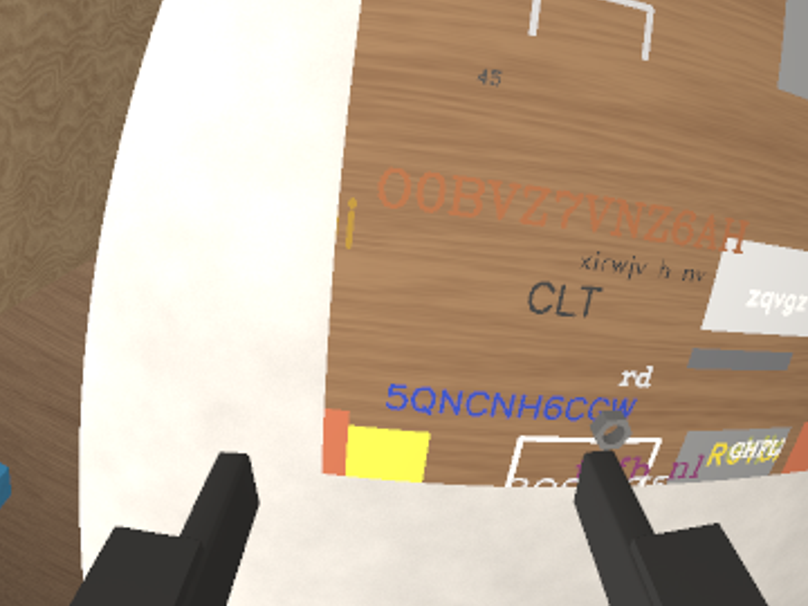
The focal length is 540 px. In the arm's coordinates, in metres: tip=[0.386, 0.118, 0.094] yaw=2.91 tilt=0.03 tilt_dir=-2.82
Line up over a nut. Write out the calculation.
Nut: pixel (616, 434)
Spot straight below the gripper: (410, 349)
Gap right in the picture ≈ 0.074 m
Gap up in the picture ≈ -0.037 m
Picture right, in the arm's axes = (cos(yaw), sin(yaw)) = (cos(2.91), sin(2.91)) = (-0.973, 0.230)
Picture up, in the arm's axes = (-sin(yaw), cos(yaw)) = (-0.230, -0.973)
Move = gap right · picture right + gap up · picture up = 0.074 · (-0.973, 0.230) + (-0.037) · (-0.230, -0.973) = (-0.063, 0.053) m
Target = tip + move = (0.386, 0.118) + (-0.063, 0.053) = (0.323, 0.171) m
Distance to move = √((-0.063)² + 0.053²) = 0.082 m
Lined up to begin with (within 0.02 m)? 0.082 ≥ 0.02, so no
